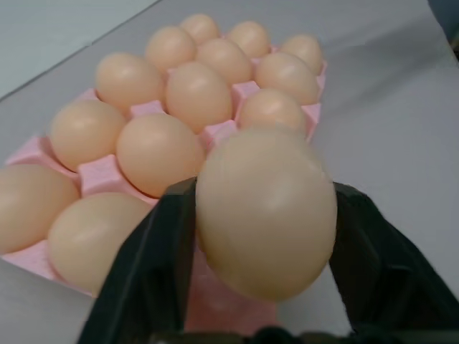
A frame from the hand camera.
Can I get the width of the egg (mm)? 39 mm
